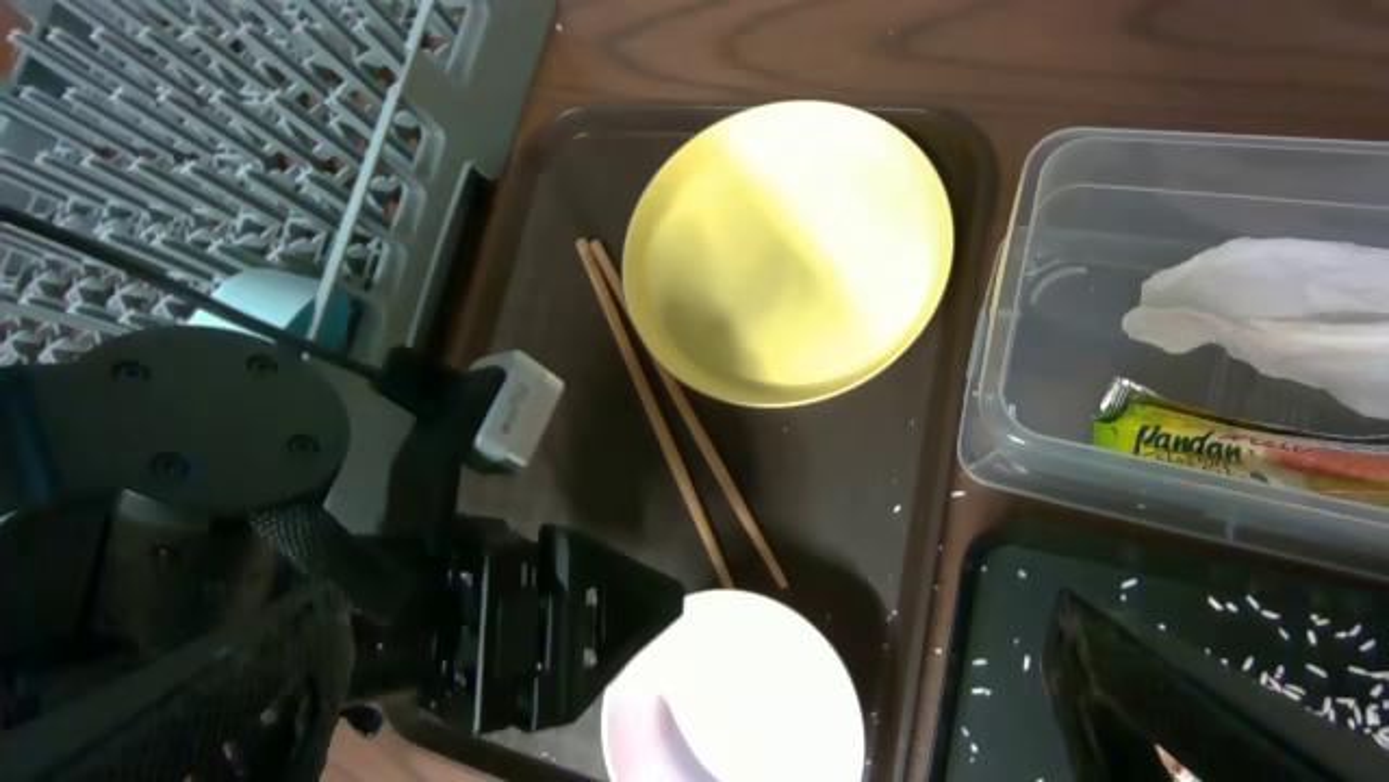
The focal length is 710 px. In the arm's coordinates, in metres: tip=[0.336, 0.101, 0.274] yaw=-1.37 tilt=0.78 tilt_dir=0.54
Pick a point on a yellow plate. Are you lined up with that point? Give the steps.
Yellow plate: at (788, 250)
Where the gripper would land, going straight down: (864, 615)
Error right in the picture ≈ -0.029 m
Error up in the picture ≈ 0.202 m
Picture right, in the arm's axes = (cos(yaw), sin(yaw)) = (cos(-1.37), sin(-1.37)) = (0.199, -0.980)
Picture up, in the arm's axes = (-sin(yaw), cos(yaw)) = (0.980, 0.199)
Move = error right * picture right + error up * picture up = -0.029 * (0.199, -0.980) + 0.202 * (0.980, 0.199) = (0.192, 0.069) m
Target = tip + move = (0.336, 0.101) + (0.192, 0.069) = (0.528, 0.170) m
Length of the move = sqrt(0.192^2 + 0.069^2) = 0.204 m
Lined up (within 0.02 m)? 0.204 >= 0.02, so no
